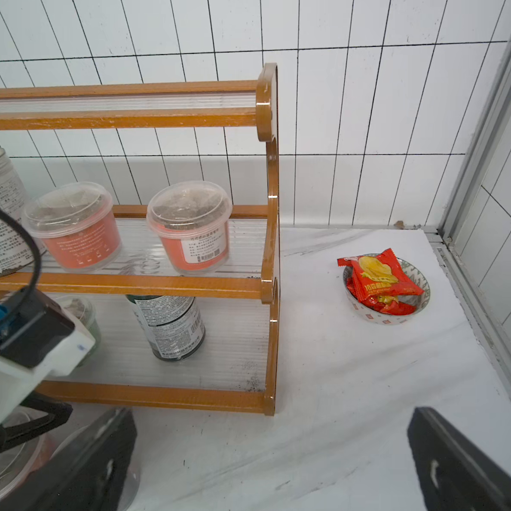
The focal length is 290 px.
jaw alignment to the white-lidded jar located at (189, 208) - 0.079 meters left; 0.007 meters up
forward reach from the jaw tips to the small patterned bowl located at (418, 301) - 0.271 meters
the white-lidded jar located at (189, 208) forward offset from the gripper tips along the approach axis - 0.195 meters
L/R offset from the gripper to the printed label located at (203, 248) - 0.066 meters left
depth of the printed label located at (203, 248) - 0.270 meters
